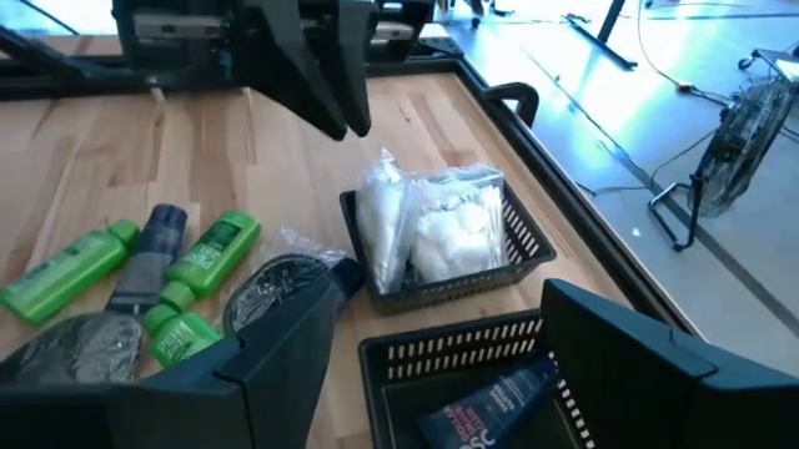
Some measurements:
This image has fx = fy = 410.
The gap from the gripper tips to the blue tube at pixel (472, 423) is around 19.6cm.
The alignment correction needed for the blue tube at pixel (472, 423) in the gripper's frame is 3.2cm right and 16.1cm down.
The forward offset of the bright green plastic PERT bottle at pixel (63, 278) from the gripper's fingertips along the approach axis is 17.4cm.
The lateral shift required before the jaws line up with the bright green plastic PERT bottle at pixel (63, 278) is 27.2cm left.
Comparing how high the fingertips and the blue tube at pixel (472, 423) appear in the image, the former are higher.
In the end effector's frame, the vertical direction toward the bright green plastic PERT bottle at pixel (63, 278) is down.
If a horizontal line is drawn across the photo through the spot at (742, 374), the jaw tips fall above it.
